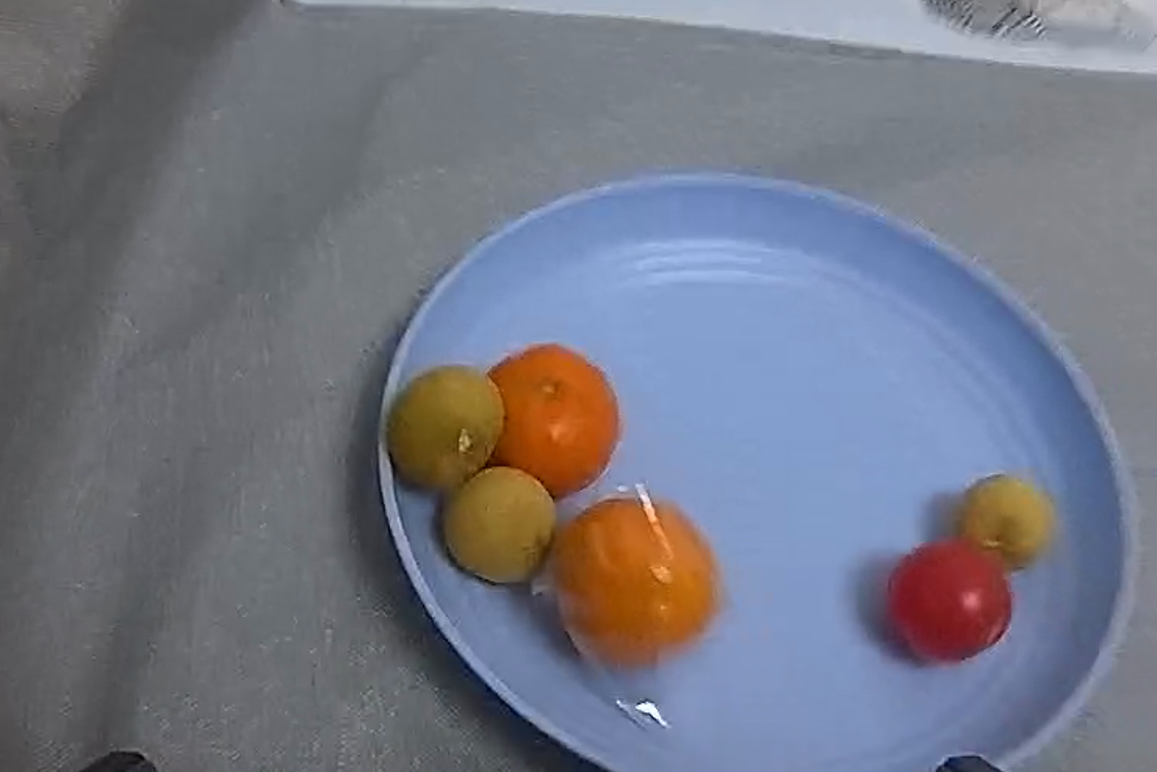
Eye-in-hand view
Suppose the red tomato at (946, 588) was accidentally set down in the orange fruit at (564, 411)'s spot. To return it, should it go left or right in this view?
Right
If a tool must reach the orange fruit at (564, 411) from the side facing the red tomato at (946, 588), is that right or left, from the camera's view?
Right
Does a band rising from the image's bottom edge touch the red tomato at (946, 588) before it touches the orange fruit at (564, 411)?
Yes
